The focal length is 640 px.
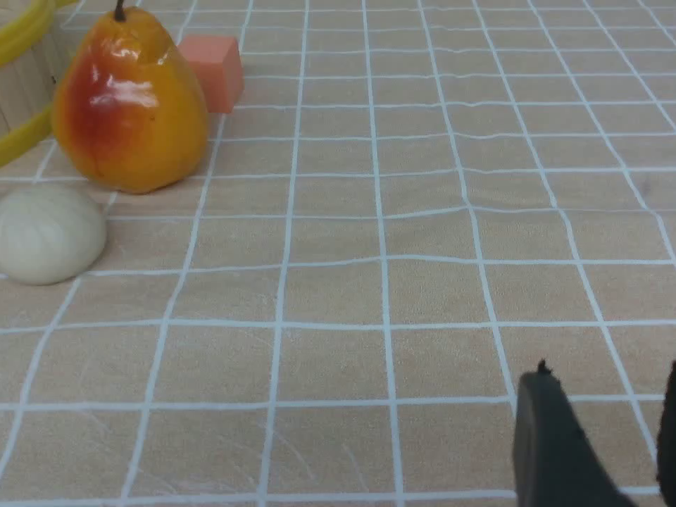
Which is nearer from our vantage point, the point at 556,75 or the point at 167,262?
the point at 167,262

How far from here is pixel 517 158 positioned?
37.0 centimetres

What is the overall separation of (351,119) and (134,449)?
0.247m

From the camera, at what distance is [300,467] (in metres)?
0.228

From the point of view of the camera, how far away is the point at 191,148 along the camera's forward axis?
1.115ft

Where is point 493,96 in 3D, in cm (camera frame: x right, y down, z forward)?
(10.4, -10.4, 42.4)

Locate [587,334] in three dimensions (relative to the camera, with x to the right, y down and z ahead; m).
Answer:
(0.107, 0.034, 0.269)

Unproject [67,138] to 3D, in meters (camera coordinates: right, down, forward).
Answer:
(-0.133, -0.057, 0.324)

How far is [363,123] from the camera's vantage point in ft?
1.323

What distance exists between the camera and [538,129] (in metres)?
0.392

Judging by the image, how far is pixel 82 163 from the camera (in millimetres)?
330

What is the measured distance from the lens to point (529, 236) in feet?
1.042

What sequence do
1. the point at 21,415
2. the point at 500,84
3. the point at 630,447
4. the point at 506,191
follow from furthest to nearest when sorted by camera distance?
the point at 500,84 > the point at 506,191 > the point at 21,415 > the point at 630,447

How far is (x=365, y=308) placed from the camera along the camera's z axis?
28.4cm

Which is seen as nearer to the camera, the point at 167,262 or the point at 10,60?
the point at 167,262

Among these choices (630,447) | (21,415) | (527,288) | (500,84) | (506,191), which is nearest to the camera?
(630,447)

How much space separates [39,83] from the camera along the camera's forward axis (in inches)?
15.26

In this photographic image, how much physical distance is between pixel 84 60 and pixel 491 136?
0.228 metres

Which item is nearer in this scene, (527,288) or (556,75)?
(527,288)

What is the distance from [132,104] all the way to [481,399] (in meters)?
0.212

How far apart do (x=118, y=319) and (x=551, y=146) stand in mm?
259

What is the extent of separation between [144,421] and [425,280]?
0.136 m

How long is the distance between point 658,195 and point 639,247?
0.160ft
